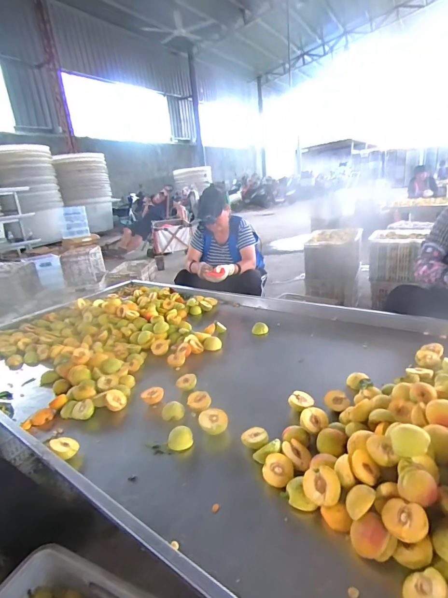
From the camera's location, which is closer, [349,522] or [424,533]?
[424,533]

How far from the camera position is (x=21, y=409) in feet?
3.431

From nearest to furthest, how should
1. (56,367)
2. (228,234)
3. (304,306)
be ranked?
(56,367) < (304,306) < (228,234)

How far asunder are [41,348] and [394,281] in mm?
2168

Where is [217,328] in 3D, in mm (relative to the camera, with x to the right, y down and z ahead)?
(-30, 125, 1443)

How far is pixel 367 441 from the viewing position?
2.106 feet

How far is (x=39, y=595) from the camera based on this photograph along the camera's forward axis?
709mm

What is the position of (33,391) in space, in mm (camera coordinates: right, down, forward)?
(-661, 318, 1166)

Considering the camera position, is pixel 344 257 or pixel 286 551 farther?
pixel 344 257

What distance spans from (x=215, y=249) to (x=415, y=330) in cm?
137.0

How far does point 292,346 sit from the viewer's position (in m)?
1.332

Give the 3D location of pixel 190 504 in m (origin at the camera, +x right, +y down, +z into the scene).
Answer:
(-0.067, 0.417, 0.683)

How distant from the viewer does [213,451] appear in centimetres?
80.9

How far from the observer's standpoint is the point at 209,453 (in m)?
0.805

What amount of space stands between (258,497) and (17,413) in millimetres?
790

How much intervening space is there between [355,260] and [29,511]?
224.4 centimetres

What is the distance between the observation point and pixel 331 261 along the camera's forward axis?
244.6 centimetres

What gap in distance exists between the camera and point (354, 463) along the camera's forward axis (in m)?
0.611

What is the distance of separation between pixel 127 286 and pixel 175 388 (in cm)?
141.8

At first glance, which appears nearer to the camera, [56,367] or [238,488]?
[238,488]

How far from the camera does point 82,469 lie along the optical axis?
0.776 metres

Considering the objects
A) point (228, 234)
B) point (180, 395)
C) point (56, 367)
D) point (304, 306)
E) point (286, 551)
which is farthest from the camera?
point (228, 234)

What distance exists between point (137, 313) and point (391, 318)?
1.063m
